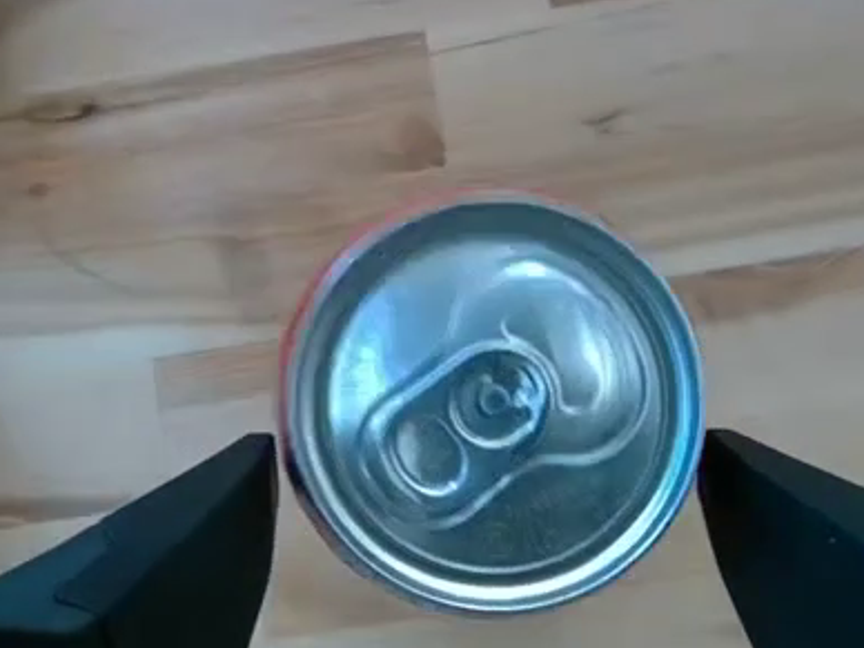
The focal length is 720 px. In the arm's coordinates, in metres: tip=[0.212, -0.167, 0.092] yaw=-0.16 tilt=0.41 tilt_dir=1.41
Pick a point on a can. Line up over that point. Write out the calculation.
Can: pixel (493, 401)
Where the gripper would land: (492, 470)
Error right in the picture ≈ 0.000 m
Error up in the picture ≈ 0.010 m
Picture right, in the arm's axes = (cos(yaw), sin(yaw)) = (cos(-0.16), sin(-0.16)) = (0.987, -0.159)
Picture up, in the arm's axes = (-sin(yaw), cos(yaw)) = (0.159, 0.987)
Move = error right × picture right + error up × picture up = 0.000 × (0.987, -0.159) + 0.010 × (0.159, 0.987) = (0.002, 0.010) m
Target = tip + move = (0.212, -0.167) + (0.002, 0.010) = (0.214, -0.157) m
Length of the move = √(0.002² + 0.010²) = 0.010 m
Already lined up (within 0.02 m)? 0.010 < 0.02, so yes
